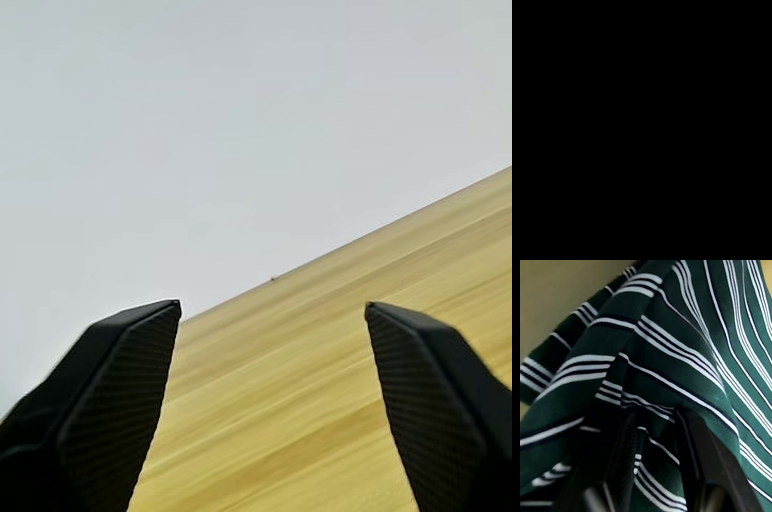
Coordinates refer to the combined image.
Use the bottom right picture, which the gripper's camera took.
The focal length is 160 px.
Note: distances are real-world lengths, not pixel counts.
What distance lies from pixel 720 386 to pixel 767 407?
97 millimetres

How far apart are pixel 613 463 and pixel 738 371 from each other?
13.7 centimetres

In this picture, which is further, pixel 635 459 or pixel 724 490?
pixel 635 459

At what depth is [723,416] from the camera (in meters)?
0.098

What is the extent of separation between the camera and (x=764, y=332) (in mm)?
160

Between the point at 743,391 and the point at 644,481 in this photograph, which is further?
the point at 743,391

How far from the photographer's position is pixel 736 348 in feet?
0.470

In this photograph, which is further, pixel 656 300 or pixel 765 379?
pixel 765 379

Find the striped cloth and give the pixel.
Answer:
[699, 339]

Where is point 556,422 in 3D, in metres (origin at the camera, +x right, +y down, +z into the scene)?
(-0.038, 0.016, 0.070)

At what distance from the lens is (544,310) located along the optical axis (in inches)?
3.75

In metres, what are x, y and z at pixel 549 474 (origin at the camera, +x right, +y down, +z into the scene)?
(-0.041, 0.037, 0.068)

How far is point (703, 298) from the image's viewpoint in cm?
12.7

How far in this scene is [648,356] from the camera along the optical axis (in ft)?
0.326

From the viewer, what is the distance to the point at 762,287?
0.157 metres

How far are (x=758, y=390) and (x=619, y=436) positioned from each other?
0.151m

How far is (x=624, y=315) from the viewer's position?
3.47 inches

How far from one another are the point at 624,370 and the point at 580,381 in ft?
0.087
